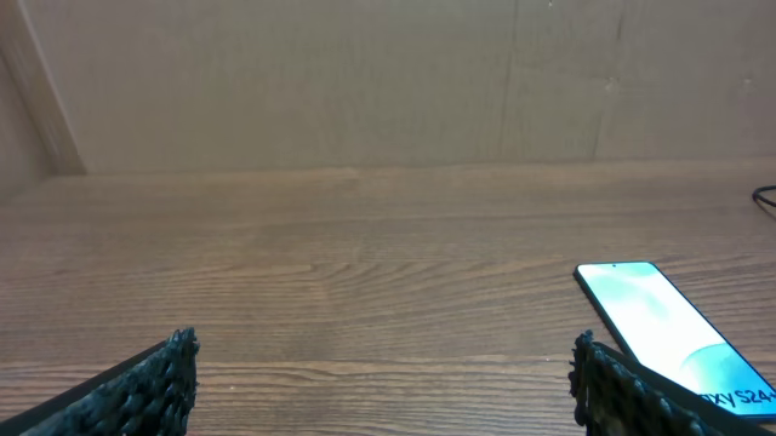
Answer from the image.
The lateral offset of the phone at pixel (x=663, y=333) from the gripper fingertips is 212 mm right.
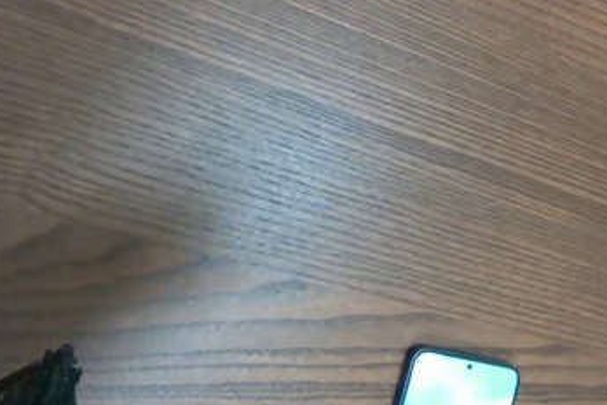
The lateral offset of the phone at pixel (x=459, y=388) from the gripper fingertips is 61 mm right.
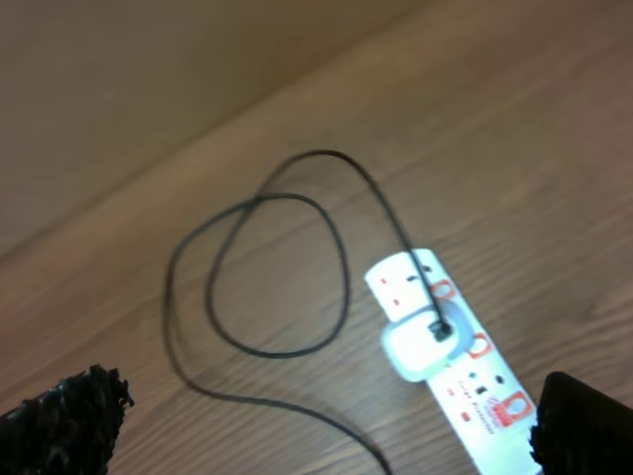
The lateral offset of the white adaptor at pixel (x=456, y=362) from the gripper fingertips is 101 mm right.
